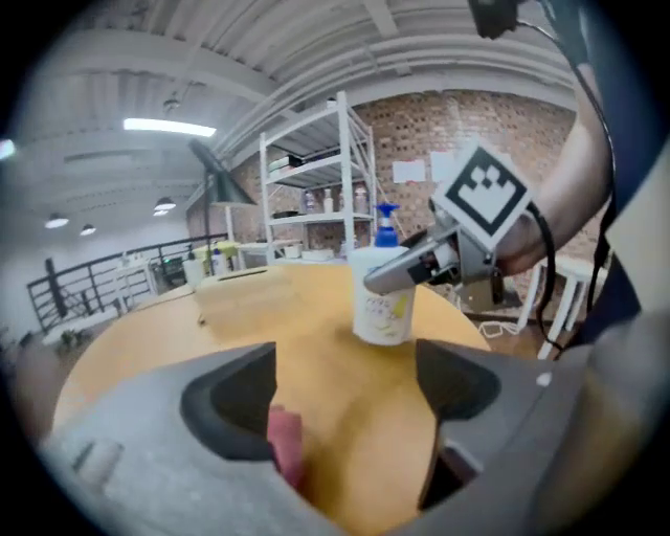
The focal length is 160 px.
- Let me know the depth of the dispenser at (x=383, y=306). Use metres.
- 0.193 metres
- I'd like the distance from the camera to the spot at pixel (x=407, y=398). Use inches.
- 5.7 inches
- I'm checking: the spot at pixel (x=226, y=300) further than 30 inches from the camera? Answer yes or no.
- no
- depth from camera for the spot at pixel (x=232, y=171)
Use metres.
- 2.587 metres
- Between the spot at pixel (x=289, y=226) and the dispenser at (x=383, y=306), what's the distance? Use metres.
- 2.221 metres
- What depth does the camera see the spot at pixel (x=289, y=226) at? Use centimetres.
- 216.9 centimetres
